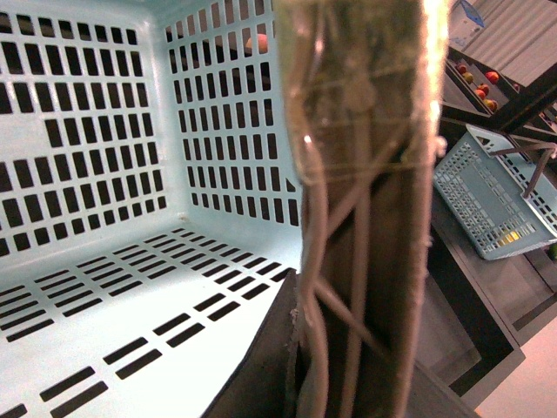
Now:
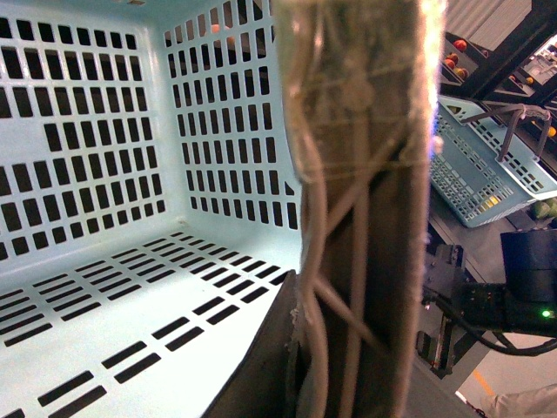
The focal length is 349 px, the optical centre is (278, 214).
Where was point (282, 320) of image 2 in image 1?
on the gripper
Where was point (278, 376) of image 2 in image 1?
on the gripper
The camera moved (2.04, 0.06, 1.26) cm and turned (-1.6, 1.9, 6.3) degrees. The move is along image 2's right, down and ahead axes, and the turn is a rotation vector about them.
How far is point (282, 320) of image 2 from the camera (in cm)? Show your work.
Same point in image 1: it moves with the camera, so can't triangulate
Depth ≈ 8.0 cm
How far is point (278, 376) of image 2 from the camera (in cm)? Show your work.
Same point in image 1: it moves with the camera, so can't triangulate
Depth ≈ 6.8 cm
